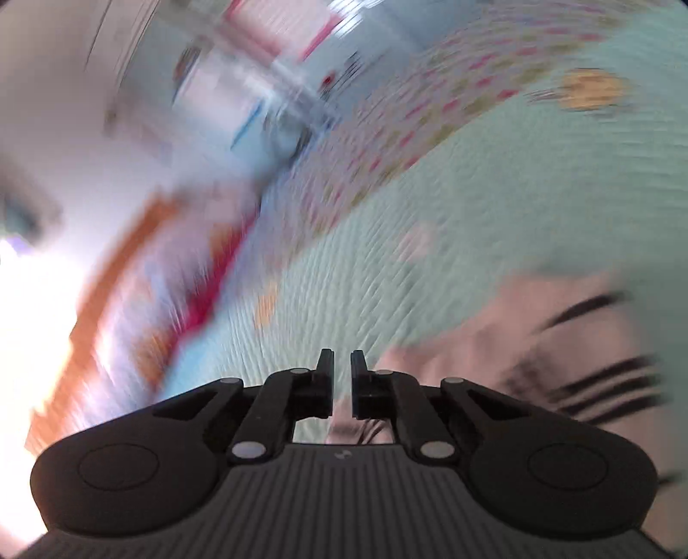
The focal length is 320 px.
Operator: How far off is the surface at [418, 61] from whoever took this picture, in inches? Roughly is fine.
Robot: 33 inches
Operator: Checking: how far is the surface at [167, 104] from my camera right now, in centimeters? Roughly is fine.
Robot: 182 centimeters
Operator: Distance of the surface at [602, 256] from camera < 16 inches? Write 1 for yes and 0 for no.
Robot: 1
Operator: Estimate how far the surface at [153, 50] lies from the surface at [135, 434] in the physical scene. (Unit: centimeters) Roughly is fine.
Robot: 252 centimeters
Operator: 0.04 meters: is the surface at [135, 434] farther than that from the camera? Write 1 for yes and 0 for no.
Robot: 1
